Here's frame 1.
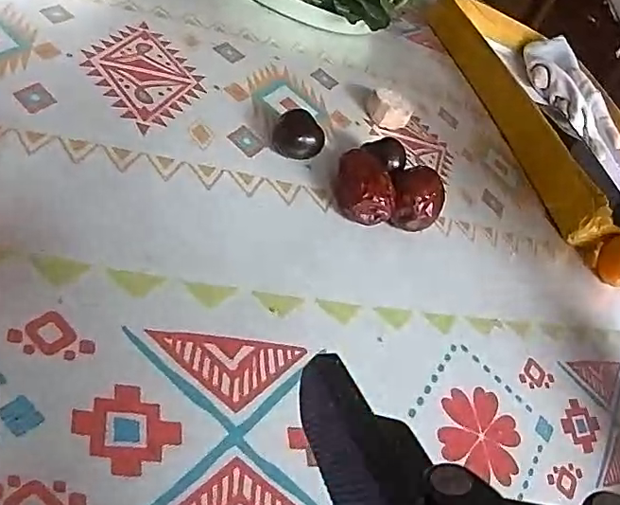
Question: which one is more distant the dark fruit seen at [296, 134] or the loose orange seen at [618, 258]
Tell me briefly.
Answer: The loose orange is the more distant one.

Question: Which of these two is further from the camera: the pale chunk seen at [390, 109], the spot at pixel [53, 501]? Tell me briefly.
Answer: That would be the pale chunk seen at [390, 109].

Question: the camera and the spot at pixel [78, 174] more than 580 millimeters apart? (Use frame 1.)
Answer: No

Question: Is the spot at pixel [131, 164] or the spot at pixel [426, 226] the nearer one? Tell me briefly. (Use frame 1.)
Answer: I'd say the spot at pixel [131, 164].

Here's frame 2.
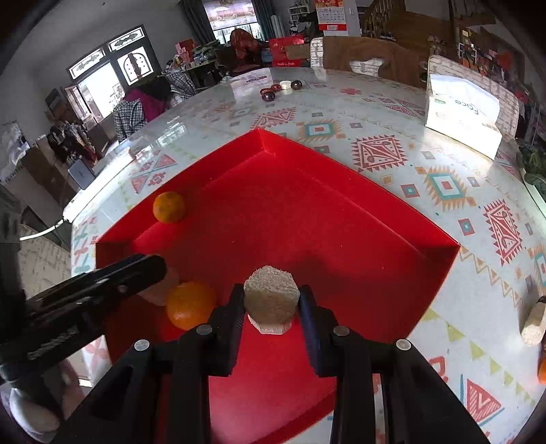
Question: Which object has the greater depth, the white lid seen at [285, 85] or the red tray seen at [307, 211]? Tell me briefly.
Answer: My answer is the white lid.

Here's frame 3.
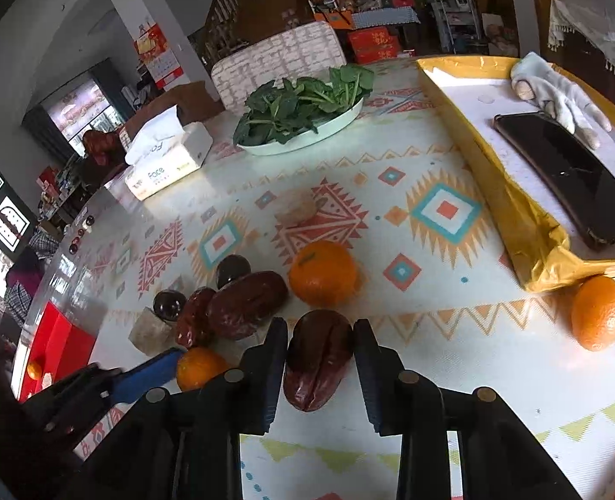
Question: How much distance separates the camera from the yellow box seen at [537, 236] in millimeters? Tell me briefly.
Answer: About 84 millimeters.

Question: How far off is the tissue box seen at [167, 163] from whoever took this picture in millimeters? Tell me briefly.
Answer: Maybe 336 millimeters.

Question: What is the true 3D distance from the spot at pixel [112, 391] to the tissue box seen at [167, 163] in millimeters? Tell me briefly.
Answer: Roughly 326 millimeters.

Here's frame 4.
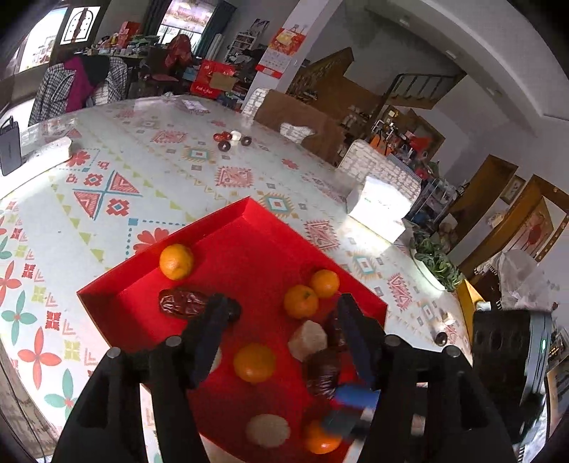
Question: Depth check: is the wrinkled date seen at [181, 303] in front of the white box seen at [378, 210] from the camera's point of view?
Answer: Yes

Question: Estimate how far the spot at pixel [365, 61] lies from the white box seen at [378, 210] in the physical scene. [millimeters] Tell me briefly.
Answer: 4949 millimeters or so.

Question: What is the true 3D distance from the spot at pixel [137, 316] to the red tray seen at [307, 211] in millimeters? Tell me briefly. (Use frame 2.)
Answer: Close to 175 millimeters.

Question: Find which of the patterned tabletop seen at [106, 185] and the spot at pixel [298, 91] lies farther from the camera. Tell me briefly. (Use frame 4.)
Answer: The spot at pixel [298, 91].

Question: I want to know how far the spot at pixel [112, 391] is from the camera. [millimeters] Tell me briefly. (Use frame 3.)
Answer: 103 millimeters, roughly.

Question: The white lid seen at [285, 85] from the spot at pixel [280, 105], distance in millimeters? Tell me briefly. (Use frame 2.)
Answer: Roughly 119 millimeters.

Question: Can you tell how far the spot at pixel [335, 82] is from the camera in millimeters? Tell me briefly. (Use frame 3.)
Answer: Close to 239 millimeters.

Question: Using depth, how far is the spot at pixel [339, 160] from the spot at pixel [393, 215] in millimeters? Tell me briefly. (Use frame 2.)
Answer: Just about 105 millimeters.

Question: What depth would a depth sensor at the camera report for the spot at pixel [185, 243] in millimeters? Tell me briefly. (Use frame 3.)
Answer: Maybe 246 millimeters.

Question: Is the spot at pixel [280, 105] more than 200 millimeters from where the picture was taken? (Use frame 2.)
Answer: Yes

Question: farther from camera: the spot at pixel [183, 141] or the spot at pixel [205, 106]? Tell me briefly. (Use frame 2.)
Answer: I'd go with the spot at pixel [205, 106].

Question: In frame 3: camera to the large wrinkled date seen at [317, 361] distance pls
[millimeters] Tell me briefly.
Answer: Looks like 104 millimeters.

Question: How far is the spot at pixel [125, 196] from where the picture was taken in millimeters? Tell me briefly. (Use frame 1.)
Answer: The spot at pixel [125, 196] sits about 241 millimeters away.

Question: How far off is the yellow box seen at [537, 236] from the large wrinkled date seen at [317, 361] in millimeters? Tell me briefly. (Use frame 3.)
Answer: About 113 millimeters, straight-line.

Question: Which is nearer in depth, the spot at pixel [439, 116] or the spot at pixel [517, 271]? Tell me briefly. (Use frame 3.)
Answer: That would be the spot at pixel [517, 271].

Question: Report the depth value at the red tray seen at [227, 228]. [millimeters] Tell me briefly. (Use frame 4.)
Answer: Approximately 268 millimeters.

